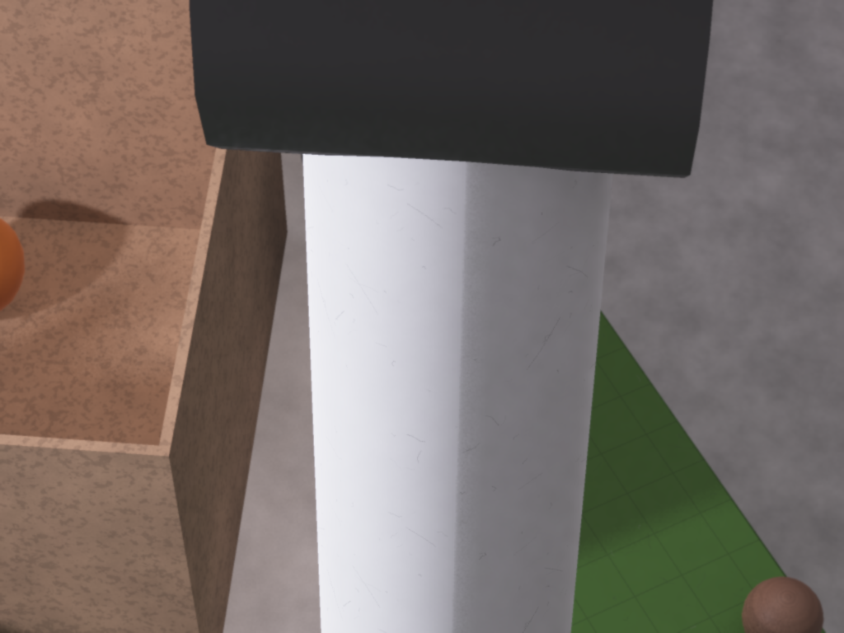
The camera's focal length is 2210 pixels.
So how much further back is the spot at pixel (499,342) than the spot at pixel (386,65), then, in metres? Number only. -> 0.07
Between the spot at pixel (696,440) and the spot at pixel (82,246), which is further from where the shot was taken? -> spot at pixel (696,440)
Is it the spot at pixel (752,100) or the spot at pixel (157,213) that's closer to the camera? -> spot at pixel (157,213)
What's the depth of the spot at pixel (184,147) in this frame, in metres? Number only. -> 1.21
